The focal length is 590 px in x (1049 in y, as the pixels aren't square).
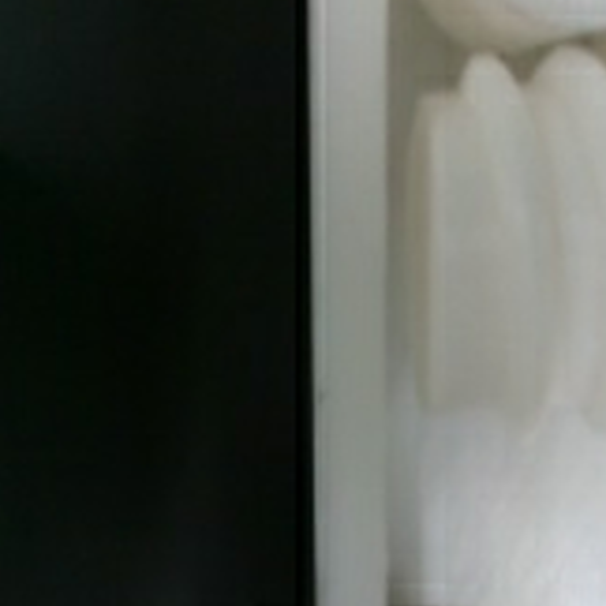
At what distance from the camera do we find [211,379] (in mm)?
92

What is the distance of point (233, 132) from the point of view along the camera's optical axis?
0.292 ft

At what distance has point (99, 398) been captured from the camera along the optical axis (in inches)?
3.63

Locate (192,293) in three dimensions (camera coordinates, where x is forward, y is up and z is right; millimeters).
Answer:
(91, 1, -17)

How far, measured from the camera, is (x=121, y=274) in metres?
0.090

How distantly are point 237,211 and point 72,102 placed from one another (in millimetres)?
26

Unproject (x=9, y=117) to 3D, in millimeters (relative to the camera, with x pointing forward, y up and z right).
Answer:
(88, 15, -43)

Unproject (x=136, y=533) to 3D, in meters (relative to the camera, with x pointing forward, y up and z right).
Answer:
(0.094, -0.021, -0.027)

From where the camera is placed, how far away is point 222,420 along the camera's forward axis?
0.093 meters

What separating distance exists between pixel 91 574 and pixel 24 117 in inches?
1.62

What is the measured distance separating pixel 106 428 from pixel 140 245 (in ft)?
0.057

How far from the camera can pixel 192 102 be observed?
88mm

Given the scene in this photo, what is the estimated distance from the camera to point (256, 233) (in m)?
0.090

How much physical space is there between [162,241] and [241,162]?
0.014m

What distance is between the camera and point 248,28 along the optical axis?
0.088m

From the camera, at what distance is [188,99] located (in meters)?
0.088

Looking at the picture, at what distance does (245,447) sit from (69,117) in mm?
38
